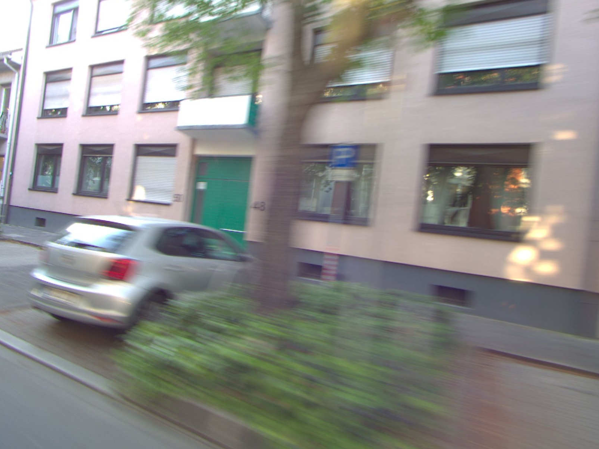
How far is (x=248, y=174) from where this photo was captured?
11009 millimetres

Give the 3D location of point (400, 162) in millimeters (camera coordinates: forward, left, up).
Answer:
(8700, -2349, 1376)

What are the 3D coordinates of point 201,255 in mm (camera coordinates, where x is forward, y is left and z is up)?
(5134, 1378, -418)

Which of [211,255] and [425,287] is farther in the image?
[425,287]

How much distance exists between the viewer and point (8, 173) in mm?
16499

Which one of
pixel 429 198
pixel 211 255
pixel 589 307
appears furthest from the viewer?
pixel 429 198

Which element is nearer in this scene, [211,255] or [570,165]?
[211,255]

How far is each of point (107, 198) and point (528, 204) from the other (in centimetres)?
1299

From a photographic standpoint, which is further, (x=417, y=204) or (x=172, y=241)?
(x=417, y=204)

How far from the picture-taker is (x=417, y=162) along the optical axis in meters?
8.54

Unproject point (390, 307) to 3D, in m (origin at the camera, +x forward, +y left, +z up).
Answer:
(5.21, -1.27, -1.13)

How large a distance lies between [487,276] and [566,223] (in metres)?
1.70

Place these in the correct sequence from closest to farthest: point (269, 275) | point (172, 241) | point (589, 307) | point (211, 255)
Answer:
point (269, 275)
point (172, 241)
point (211, 255)
point (589, 307)

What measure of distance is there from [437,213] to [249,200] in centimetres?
502

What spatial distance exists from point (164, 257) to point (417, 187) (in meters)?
6.01

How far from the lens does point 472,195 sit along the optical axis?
1321 centimetres

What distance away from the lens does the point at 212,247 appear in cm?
541

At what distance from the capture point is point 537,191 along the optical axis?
24.5 feet

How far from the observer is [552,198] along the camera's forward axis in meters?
7.36

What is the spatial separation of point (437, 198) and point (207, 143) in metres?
7.00

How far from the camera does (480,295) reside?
7.82 metres

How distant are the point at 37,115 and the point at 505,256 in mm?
18396

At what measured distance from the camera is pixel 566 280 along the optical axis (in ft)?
23.5
